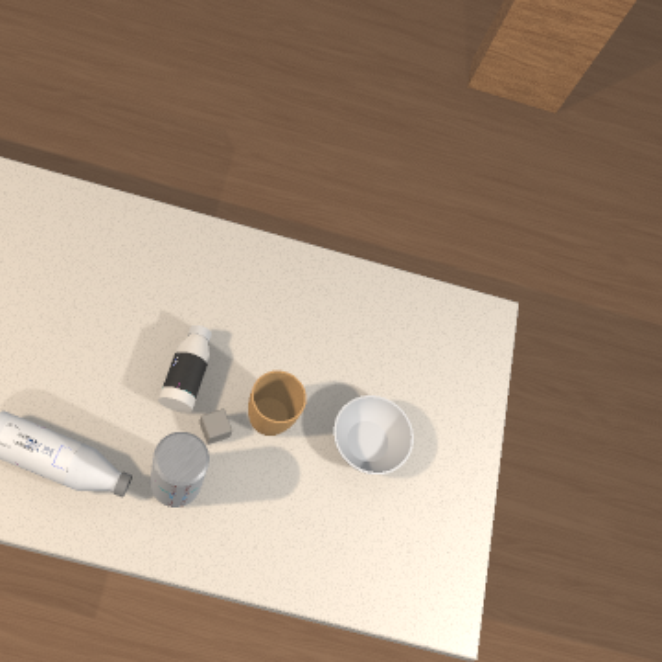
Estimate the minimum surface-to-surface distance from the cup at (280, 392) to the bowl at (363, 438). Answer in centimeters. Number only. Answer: 5
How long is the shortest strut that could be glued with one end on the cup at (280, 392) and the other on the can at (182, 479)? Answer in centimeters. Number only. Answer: 9
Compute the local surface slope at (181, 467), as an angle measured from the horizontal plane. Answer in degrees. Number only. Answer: 0
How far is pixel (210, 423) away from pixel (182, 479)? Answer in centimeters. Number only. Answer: 14
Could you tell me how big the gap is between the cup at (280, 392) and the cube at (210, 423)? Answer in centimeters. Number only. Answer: 3
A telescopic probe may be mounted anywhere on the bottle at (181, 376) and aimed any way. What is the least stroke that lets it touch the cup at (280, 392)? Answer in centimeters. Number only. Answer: 7
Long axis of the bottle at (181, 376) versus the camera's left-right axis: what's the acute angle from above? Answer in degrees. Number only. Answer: 76
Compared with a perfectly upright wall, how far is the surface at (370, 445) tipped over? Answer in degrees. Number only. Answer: 90
